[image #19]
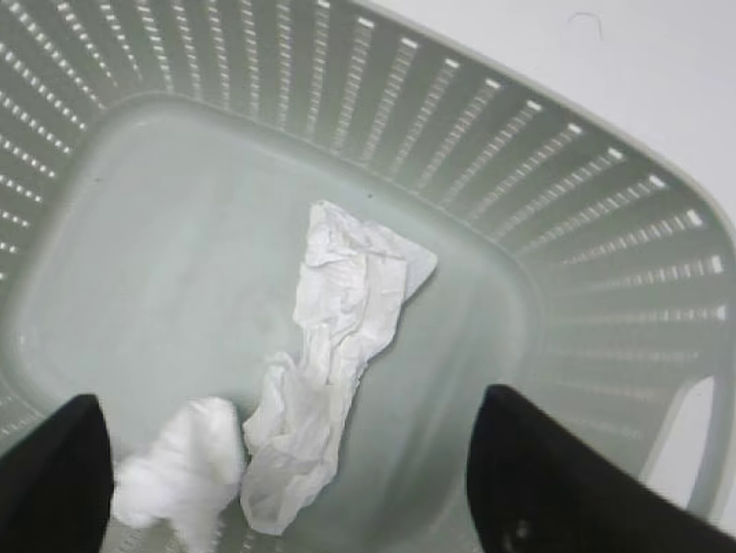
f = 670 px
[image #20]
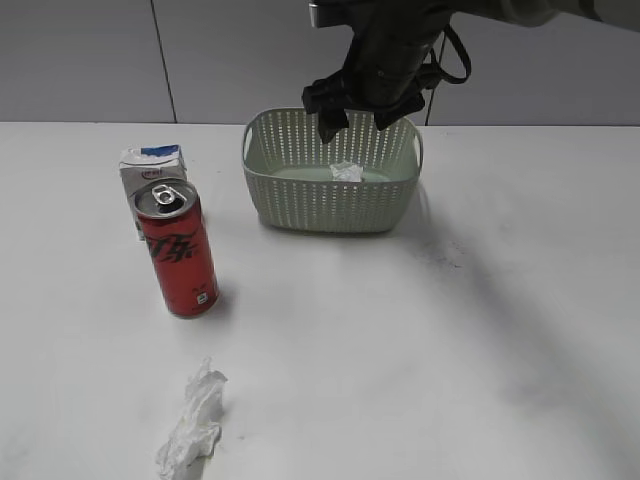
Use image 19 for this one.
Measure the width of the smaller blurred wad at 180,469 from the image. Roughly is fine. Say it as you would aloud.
four centimetres
